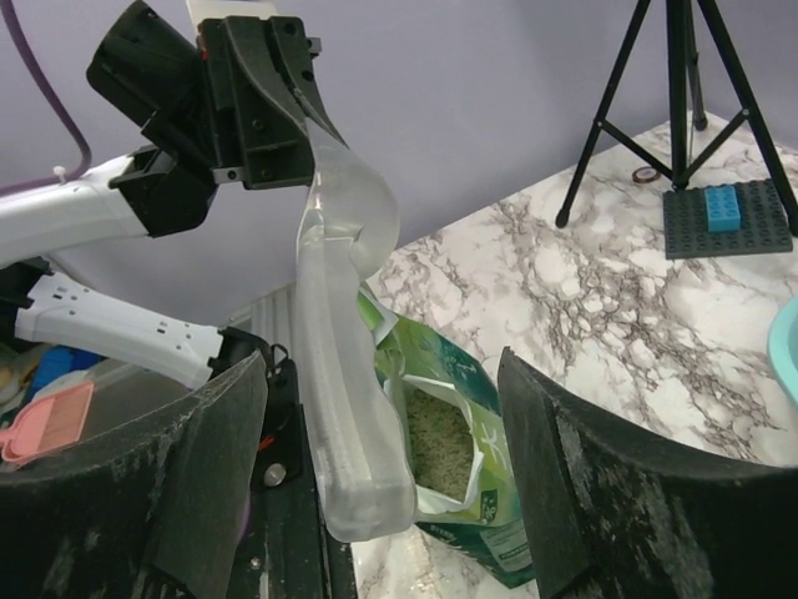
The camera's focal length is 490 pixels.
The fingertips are 0.37 m off the work surface.
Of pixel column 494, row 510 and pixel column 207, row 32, pixel column 207, row 32 is higher.
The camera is 0.48 m above the work surface.
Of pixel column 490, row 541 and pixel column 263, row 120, pixel column 263, row 120 is higher.
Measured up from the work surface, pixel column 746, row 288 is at 0.00 m.
